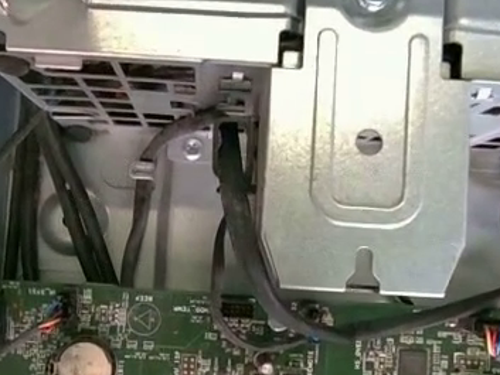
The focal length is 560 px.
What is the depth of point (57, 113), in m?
0.208
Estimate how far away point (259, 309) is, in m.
0.211
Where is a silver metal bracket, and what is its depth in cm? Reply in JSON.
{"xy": [366, 126], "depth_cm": 13.3}
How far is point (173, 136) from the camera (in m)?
0.210
